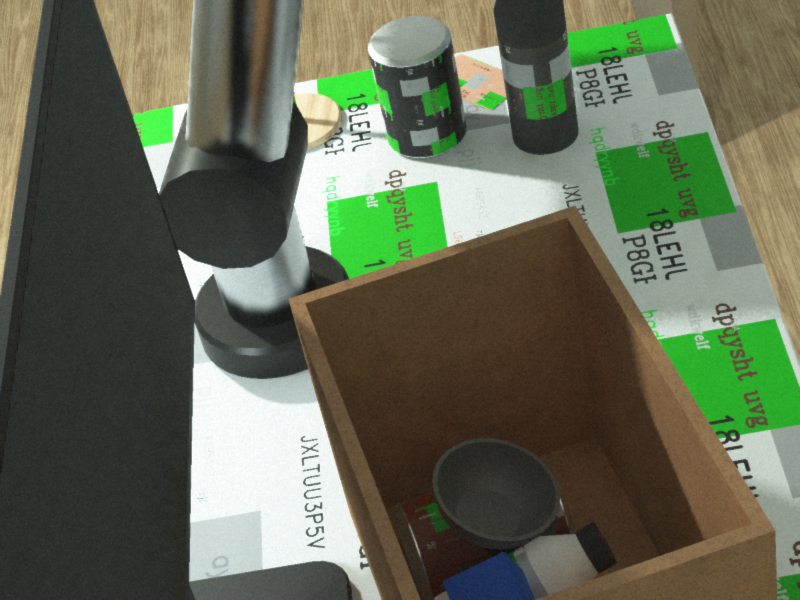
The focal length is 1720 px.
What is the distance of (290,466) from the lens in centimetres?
131.3

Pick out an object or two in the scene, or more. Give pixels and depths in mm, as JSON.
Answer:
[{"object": "bowl", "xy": [495, 493], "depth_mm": 1128}]

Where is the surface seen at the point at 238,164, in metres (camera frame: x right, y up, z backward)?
(-0.118, 0.099, -1.255)

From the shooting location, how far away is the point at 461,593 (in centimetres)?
102.8

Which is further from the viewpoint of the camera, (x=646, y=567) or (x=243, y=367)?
(x=243, y=367)

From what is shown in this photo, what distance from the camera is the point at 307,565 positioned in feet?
4.03

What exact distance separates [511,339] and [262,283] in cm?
24.6

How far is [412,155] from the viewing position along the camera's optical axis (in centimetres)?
155.6

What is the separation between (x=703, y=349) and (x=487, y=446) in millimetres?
279

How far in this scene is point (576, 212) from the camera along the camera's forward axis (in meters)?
1.14

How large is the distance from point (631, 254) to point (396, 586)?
0.55 meters

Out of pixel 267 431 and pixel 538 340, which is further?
pixel 267 431

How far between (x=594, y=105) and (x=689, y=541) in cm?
58.9

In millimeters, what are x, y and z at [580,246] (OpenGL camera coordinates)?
(118, 35, -1123)

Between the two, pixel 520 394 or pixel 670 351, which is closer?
pixel 520 394

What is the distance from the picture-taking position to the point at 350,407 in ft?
3.89

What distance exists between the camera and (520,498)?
1.12 metres

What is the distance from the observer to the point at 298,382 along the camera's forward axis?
1378 millimetres
